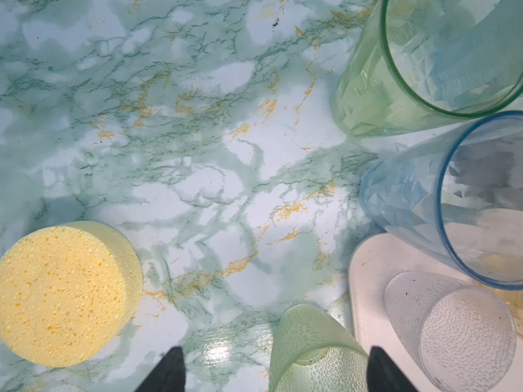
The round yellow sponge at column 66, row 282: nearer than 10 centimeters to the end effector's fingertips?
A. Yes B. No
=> B. No
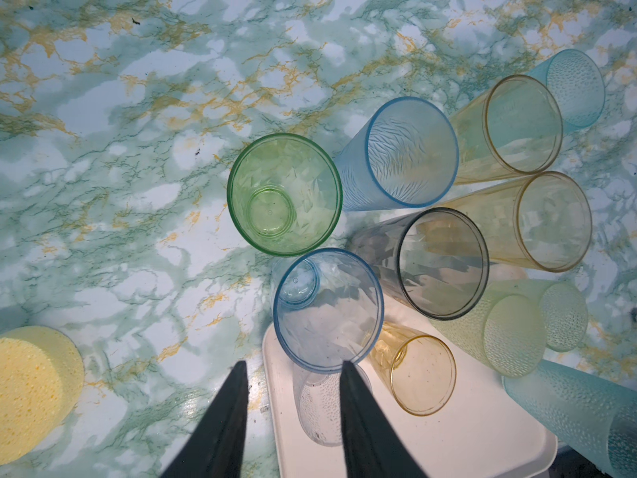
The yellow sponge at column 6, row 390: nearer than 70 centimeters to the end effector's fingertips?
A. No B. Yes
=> B. Yes
